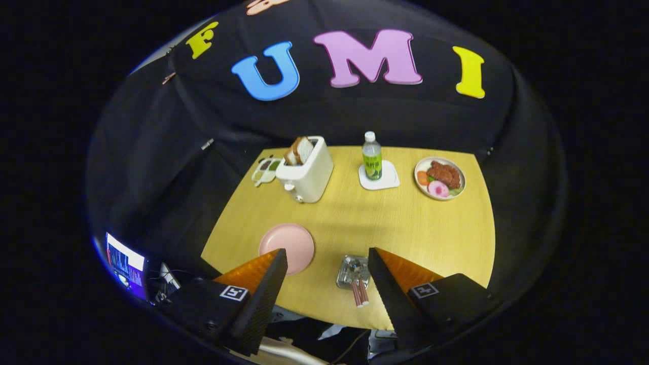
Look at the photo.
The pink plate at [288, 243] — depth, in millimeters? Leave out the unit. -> 517
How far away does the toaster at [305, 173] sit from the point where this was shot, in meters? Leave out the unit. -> 0.489
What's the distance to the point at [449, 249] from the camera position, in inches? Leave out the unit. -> 13.6
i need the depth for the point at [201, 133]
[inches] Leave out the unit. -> 31.7
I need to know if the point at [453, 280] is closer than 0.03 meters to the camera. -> no
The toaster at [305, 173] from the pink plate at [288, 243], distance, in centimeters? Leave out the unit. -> 27.3
